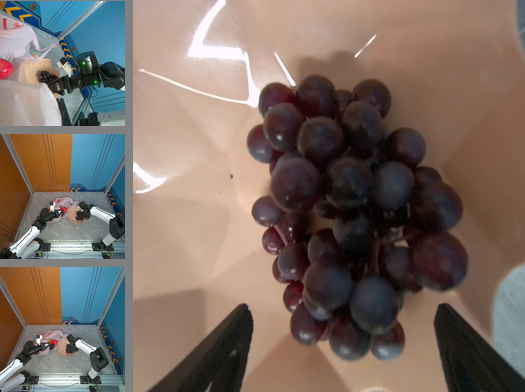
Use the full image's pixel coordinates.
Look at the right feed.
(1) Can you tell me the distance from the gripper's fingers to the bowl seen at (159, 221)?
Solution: 5.1 in
